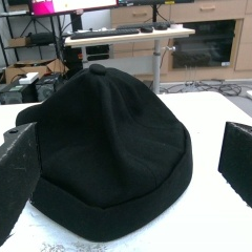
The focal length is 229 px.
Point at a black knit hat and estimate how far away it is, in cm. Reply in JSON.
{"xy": [109, 142], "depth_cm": 18.4}
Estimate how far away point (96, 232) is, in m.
0.168
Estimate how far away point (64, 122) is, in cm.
21.1
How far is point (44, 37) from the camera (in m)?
2.948
